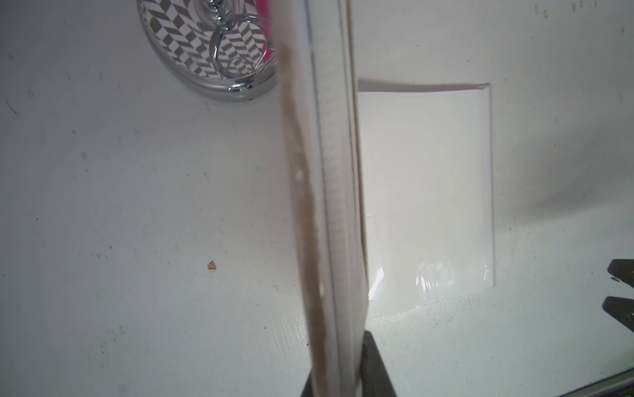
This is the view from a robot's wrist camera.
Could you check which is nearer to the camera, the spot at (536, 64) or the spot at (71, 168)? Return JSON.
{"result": "spot at (71, 168)"}

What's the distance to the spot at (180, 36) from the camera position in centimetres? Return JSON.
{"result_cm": 22.7}

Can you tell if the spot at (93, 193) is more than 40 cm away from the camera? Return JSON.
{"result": false}

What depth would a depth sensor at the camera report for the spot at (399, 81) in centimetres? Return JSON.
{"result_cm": 26.9}

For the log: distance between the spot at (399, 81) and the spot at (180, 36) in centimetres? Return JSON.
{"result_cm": 24.4}

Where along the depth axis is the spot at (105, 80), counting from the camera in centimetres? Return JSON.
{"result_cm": 23.9}

